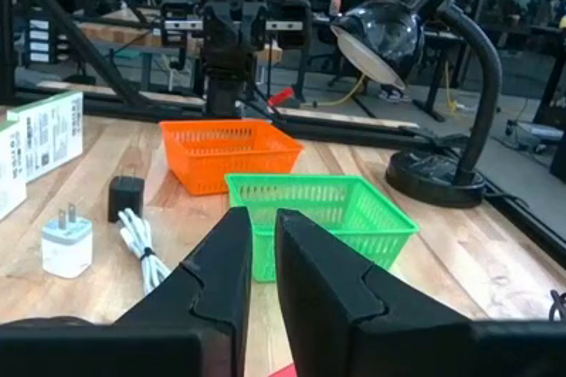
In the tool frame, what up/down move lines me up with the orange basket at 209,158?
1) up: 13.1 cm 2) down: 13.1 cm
2)
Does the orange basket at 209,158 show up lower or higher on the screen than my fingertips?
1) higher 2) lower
1)
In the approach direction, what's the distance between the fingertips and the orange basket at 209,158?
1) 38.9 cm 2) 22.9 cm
1)
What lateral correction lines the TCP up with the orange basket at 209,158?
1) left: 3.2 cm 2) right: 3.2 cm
1)
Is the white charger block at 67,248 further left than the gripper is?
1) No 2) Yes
2)
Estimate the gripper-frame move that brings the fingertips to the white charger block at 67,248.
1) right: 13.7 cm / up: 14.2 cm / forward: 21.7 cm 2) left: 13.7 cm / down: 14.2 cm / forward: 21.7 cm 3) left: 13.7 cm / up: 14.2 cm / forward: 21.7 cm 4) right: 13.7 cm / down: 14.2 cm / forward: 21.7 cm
2)
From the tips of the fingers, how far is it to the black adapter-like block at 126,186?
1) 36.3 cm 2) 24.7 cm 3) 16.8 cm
1)
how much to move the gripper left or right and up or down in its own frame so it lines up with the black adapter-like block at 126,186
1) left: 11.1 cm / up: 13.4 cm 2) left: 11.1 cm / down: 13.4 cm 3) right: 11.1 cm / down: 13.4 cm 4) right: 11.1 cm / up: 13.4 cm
2)
